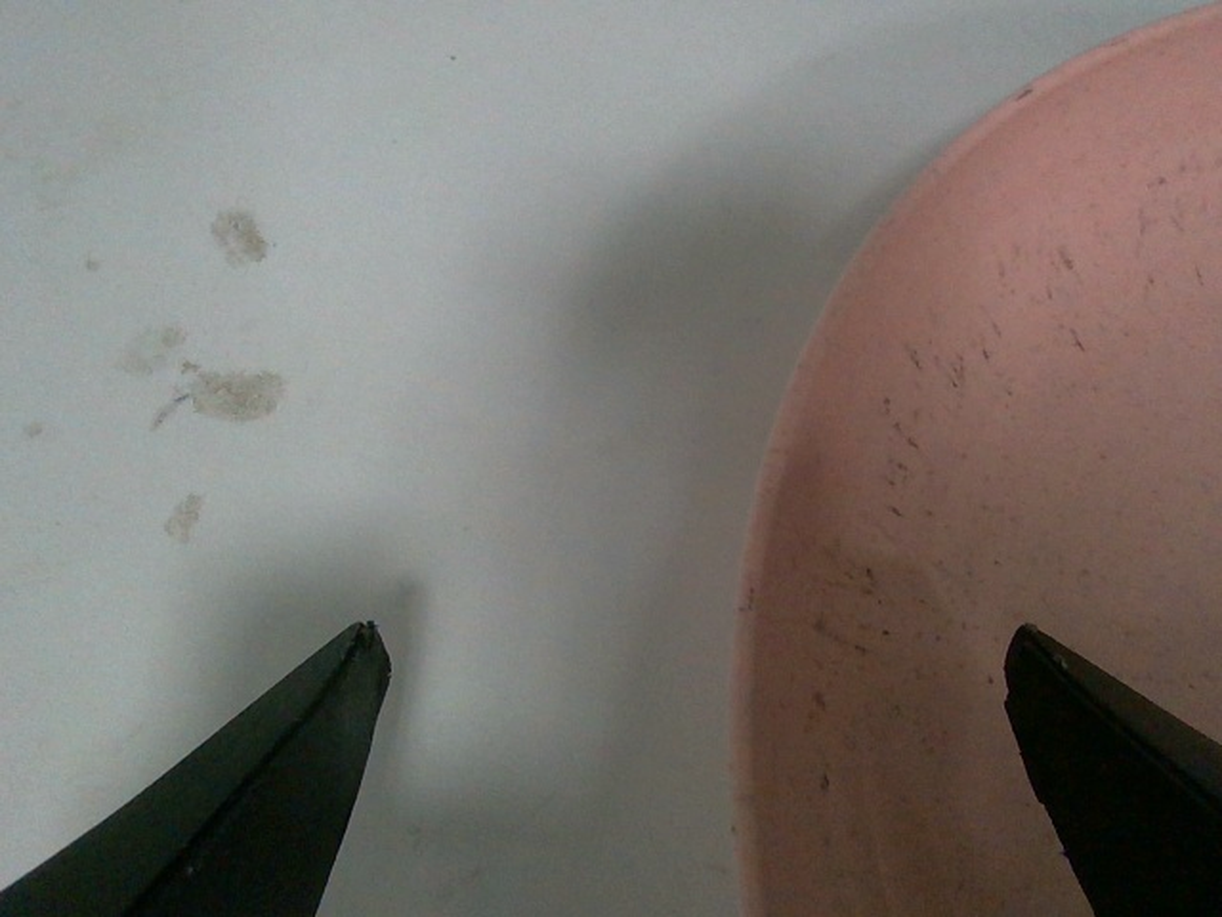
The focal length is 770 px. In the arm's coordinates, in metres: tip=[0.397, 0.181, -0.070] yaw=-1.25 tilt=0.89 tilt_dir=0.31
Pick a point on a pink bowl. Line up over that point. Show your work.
Pink bowl: at (995, 457)
Where the gripper would land: (669, 643)
Error right in the picture ≈ 0.052 m
Error up in the picture ≈ 0.029 m
Picture right, in the arm's axes = (cos(yaw), sin(yaw)) = (cos(-1.25), sin(-1.25)) = (0.315, -0.949)
Picture up, in the arm's axes = (-sin(yaw), cos(yaw)) = (0.949, 0.315)
Move = error right × picture right + error up × picture up = 0.052 × (0.315, -0.949) + 0.029 × (0.949, 0.315) = (0.044, -0.040) m
Target = tip + move = (0.397, 0.181) + (0.044, -0.040) = (0.441, 0.141) m
Length of the move = √(0.044² + (-0.040)²) = 0.059 m
Already lined up (within 0.02 m)? 0.059 ≥ 0.02, so no
